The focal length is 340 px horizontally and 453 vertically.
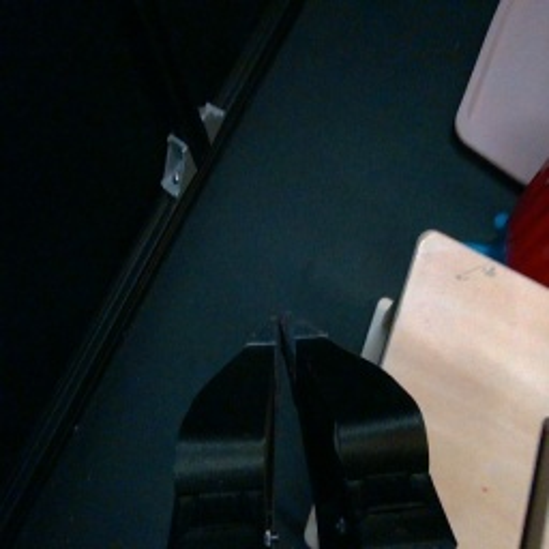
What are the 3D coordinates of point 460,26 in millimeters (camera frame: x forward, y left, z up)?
(420, -235, 236)

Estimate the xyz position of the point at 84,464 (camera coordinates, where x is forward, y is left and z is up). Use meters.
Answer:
(0.340, 0.194, -0.145)

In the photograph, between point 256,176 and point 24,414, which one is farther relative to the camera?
point 256,176

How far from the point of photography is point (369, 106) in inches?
15.93

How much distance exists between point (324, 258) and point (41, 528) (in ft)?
1.16

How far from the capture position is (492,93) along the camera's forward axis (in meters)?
0.39

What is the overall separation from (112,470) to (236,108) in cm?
33.1

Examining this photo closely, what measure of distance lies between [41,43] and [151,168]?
0.448ft

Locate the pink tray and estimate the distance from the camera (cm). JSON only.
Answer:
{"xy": [511, 97], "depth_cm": 38.8}

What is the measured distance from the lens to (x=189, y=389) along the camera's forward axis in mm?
348

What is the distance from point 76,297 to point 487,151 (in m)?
0.45

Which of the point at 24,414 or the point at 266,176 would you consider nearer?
the point at 24,414

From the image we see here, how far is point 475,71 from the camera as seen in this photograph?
400mm

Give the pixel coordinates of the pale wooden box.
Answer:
(462, 376)

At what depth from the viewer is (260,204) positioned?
388mm

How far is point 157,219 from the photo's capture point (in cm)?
36.5

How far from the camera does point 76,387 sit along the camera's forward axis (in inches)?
13.09

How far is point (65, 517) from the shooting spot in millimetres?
330
